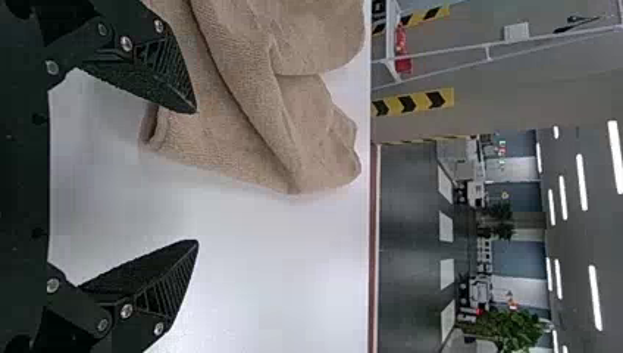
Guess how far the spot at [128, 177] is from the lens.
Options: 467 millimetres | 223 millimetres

223 millimetres

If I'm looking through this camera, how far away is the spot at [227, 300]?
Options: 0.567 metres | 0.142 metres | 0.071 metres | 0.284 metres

0.284 metres

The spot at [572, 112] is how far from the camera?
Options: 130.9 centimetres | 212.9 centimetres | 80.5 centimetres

212.9 centimetres

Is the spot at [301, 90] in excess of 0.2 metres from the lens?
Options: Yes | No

Yes

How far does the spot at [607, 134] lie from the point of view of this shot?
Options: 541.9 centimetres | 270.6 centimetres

541.9 centimetres

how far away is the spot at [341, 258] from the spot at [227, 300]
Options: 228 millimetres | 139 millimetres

228 millimetres

